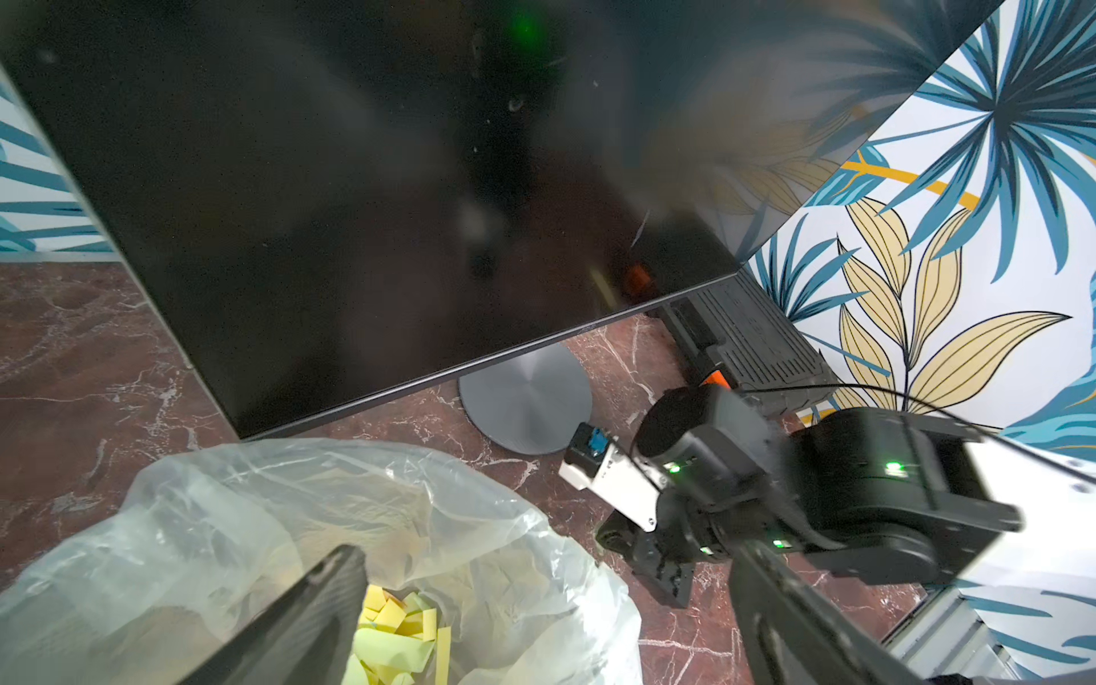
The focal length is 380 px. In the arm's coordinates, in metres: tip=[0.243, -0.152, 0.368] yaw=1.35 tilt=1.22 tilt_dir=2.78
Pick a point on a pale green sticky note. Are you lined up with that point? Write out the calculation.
Pale green sticky note: at (394, 650)
Spot straight below the gripper: (417, 657)
Offset right in the image ≈ -0.018 m
Offset up in the image ≈ 0.004 m
Image right, in the arm's axes = (cos(yaw), sin(yaw)) = (cos(1.35), sin(1.35)) = (0.219, 0.976)
Image up, in the arm's axes = (-sin(yaw), cos(yaw)) = (-0.976, 0.219)
Move = offset right × image right + offset up × image up = -0.018 × (0.219, 0.976) + 0.004 × (-0.976, 0.219) = (-0.008, -0.017) m
Goal = tip + move = (0.243, -0.152) + (-0.008, -0.017) = (0.235, -0.169) m
Distance to move = √((-0.008)² + (-0.017)²) = 0.019 m
Lined up (within 0.02 m)? 0.019 < 0.02, so yes
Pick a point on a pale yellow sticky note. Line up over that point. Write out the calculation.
Pale yellow sticky note: at (443, 631)
Spot straight below the gripper: (417, 657)
Offset right in the image ≈ 0.014 m
Offset up in the image ≈ 0.014 m
Image right, in the arm's axes = (cos(yaw), sin(yaw)) = (cos(1.35), sin(1.35)) = (0.219, 0.976)
Image up, in the arm's axes = (-sin(yaw), cos(yaw)) = (-0.976, 0.219)
Move = offset right × image right + offset up × image up = 0.014 × (0.219, 0.976) + 0.014 × (-0.976, 0.219) = (-0.011, 0.017) m
Goal = tip + move = (0.243, -0.152) + (-0.011, 0.017) = (0.232, -0.135) m
Distance to move = √((-0.011)² + 0.017²) = 0.02025 m
Lined up to begin with (within 0.02 m)? 0.02025 ≥ 0.02, so no
